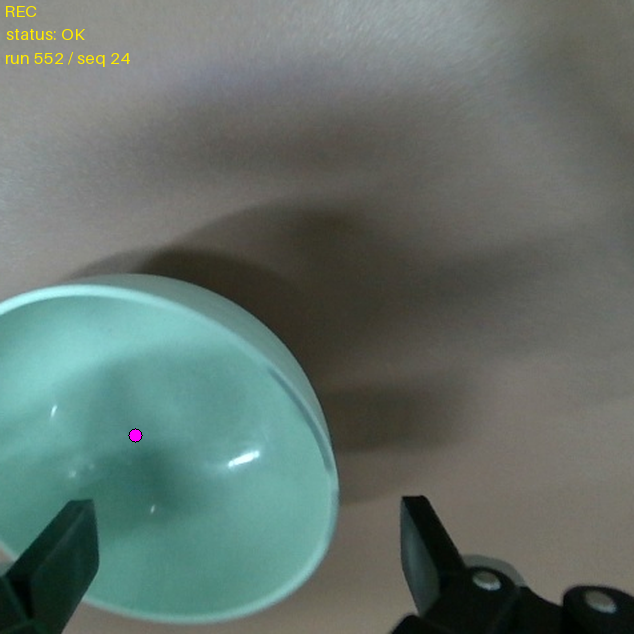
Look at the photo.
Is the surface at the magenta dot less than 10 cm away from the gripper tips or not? yes
